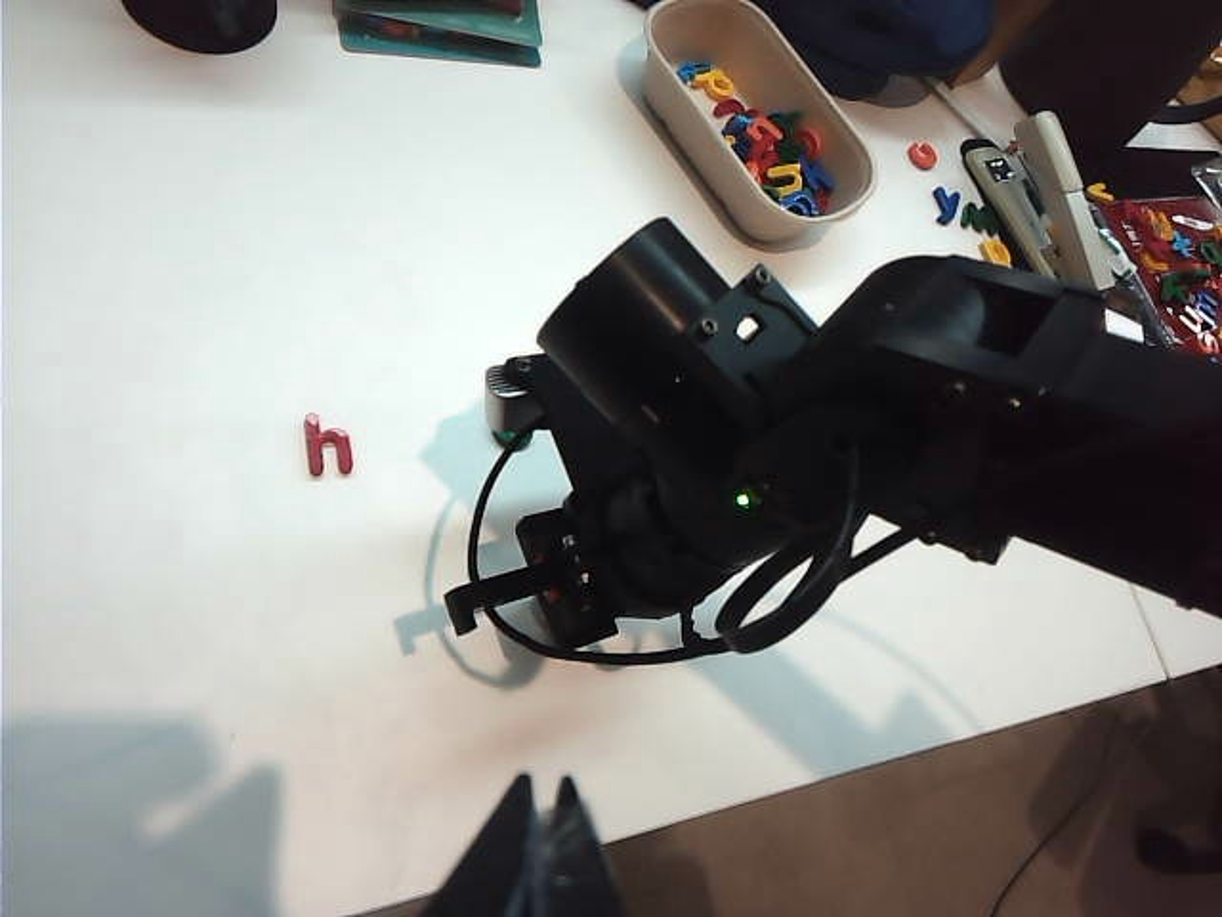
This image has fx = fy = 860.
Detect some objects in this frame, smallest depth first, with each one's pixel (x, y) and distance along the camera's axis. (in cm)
1. red letter h: [316, 438]; 43.3 cm
2. colorful plastic letter: [802, 203]; 59.8 cm
3. colorful plastic letter: [758, 128]; 61.1 cm
4. colorful plastic letter: [814, 172]; 61.8 cm
5. beige plastic container: [737, 37]; 62.6 cm
6. colorful plastic letter: [715, 83]; 63.5 cm
7. white stapler: [1077, 251]; 66.9 cm
8. colorful plastic letter: [948, 203]; 68.7 cm
9. colorful plastic letter: [923, 153]; 70.0 cm
10. gray utility knife: [999, 176]; 70.9 cm

